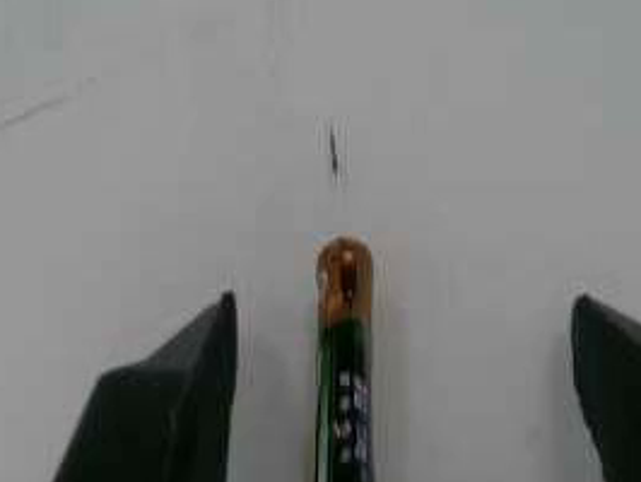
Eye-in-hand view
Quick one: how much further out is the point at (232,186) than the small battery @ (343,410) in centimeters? 3.5
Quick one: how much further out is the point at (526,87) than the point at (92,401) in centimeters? 6.3
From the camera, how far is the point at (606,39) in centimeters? 16.8
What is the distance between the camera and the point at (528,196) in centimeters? 14.7
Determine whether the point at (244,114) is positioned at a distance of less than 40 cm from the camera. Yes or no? Yes
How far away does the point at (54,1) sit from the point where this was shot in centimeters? 18.4
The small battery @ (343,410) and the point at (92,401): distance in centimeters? 3.8
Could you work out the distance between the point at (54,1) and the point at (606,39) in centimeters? 12.3
